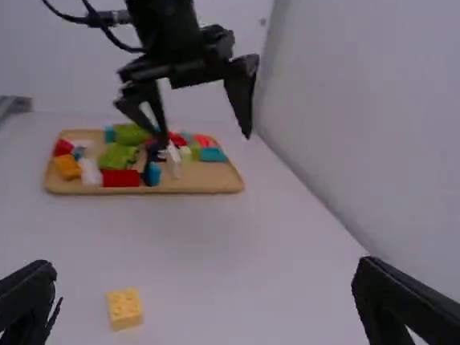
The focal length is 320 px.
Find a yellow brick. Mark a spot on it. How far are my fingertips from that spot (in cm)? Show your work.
Where the fingertips would meet: at (206, 276), depth ≈ 9.5 cm
Yellow brick: at (124, 309), depth ≈ 34.1 cm
Forward = object depth - fingertip depth = 34.1 - 9.5 = 24.6 cm
Right of the fingertips ≈ -8.7 cm
Down from the fingertips ≈ 12.7 cm
Total distance = √(forward² + right² + down²) = √(24.6² + (-8.7)² + 12.7²) = 29.0 cm
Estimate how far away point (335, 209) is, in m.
0.638
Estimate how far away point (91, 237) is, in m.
0.454
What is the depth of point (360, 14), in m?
0.588
